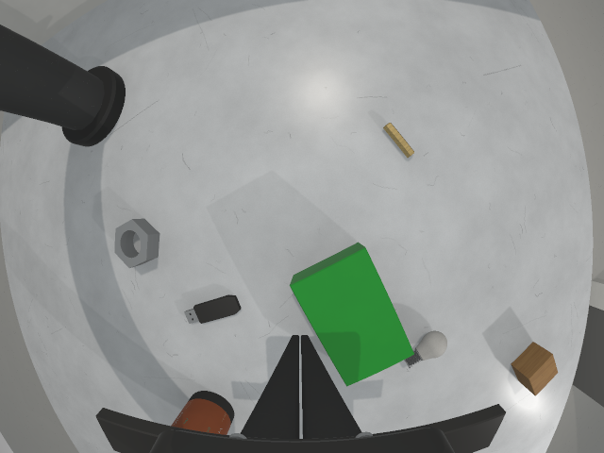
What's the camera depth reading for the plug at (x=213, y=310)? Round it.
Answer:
Along the camera's viewing axis, the plug at (x=213, y=310) is 22 centimetres out.
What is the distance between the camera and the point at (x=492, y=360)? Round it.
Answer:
Seen from the camera, the point at (x=492, y=360) lies at a depth of 22 centimetres.
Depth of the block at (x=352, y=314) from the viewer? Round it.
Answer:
The camera depth at the block at (x=352, y=314) is 19 centimetres.
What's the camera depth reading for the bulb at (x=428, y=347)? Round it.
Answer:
The range from the camera to the bulb at (x=428, y=347) is 20 centimetres.
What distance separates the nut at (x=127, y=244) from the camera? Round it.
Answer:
Along the camera's viewing axis, the nut at (x=127, y=244) is 22 centimetres out.
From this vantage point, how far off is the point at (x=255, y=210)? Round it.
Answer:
The distance from the camera to the point at (x=255, y=210) is 23 centimetres.
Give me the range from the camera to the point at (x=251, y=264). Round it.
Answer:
In camera coordinates, the point at (x=251, y=264) has a depth of 23 centimetres.
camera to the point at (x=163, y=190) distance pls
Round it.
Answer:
Along the camera's viewing axis, the point at (x=163, y=190) is 23 centimetres out.
